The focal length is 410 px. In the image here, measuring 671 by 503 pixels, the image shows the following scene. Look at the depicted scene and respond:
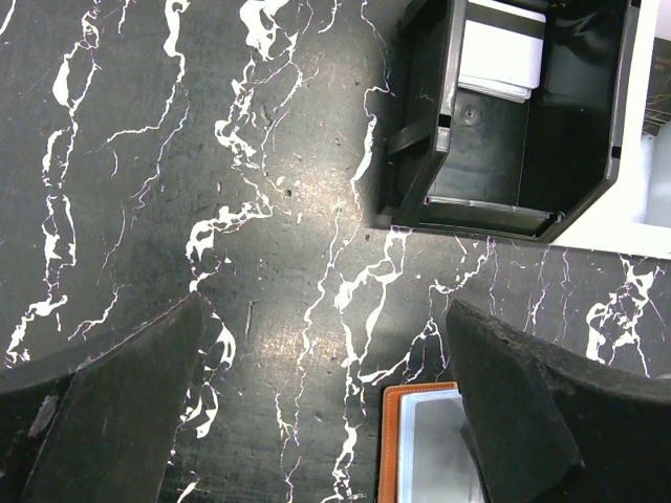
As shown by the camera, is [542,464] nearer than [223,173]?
Yes

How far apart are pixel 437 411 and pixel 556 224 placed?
0.161 m

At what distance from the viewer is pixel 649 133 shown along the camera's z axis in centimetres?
32.6

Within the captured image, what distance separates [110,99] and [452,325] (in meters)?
0.247

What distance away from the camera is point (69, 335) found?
0.856 feet

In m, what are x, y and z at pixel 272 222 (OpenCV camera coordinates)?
(-0.038, -0.022, 0.282)

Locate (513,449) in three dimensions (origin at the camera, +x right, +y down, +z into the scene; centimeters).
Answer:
(4.4, 4.6, 9.6)

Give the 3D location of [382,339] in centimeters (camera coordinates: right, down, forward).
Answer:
(4.0, 6.2, 30.2)

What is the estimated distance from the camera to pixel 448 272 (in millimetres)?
309

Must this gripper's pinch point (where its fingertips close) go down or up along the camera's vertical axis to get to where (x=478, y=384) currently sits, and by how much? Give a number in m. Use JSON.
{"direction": "down", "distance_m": 0.018}

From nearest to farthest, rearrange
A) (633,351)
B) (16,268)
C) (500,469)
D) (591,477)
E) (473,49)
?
1. (591,477)
2. (500,469)
3. (16,268)
4. (473,49)
5. (633,351)

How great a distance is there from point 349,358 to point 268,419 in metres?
0.071

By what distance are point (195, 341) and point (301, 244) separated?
0.499 ft

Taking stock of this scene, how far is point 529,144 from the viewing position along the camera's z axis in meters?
0.309

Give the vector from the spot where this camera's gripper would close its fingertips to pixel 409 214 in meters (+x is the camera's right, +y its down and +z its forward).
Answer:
(0.053, -0.044, 0.112)

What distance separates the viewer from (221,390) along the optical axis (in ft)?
0.925

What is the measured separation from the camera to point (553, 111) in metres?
0.289

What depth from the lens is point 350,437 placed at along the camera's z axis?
30.2 cm

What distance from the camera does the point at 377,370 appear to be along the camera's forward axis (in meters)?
0.303

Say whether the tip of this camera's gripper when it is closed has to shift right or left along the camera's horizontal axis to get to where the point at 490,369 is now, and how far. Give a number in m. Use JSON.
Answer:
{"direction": "right", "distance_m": 0.045}

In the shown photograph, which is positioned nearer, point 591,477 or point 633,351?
point 591,477

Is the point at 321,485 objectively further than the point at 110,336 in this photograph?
Yes

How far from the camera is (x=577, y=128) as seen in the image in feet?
0.876

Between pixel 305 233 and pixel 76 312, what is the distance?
157 millimetres

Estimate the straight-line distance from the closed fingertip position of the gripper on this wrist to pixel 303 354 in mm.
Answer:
152

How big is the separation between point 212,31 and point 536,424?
283 millimetres

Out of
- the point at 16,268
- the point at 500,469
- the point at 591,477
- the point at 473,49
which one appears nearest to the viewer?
the point at 591,477
